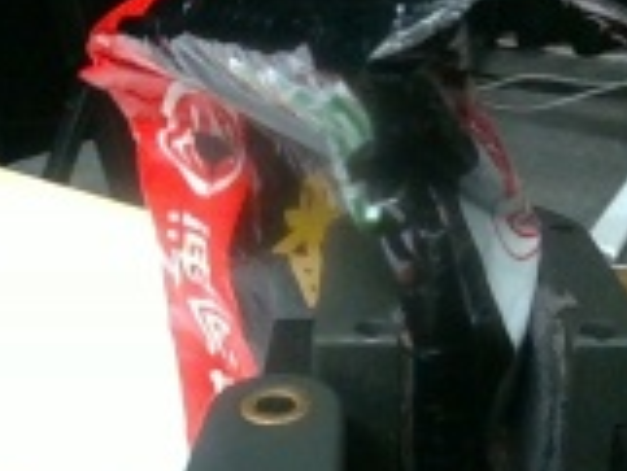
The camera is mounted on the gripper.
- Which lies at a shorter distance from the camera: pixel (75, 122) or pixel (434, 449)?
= pixel (434, 449)
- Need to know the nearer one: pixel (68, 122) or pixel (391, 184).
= pixel (391, 184)
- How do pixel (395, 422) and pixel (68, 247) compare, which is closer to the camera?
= pixel (395, 422)
